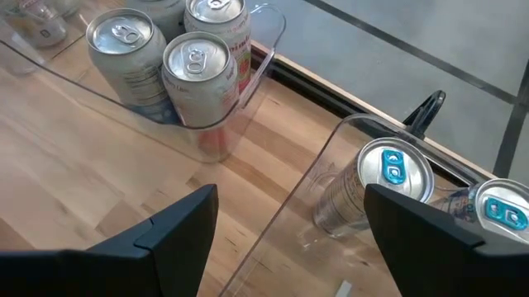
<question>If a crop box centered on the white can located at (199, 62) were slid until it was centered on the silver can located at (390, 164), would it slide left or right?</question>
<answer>right</answer>
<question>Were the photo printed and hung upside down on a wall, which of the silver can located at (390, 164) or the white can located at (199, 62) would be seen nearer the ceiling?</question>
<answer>the silver can</answer>
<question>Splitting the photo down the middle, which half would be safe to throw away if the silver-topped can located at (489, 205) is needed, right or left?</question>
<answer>left</answer>
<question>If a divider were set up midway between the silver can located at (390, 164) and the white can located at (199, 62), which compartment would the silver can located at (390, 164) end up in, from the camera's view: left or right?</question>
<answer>right</answer>
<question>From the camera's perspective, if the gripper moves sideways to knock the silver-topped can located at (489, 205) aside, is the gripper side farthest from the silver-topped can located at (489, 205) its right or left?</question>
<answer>left</answer>
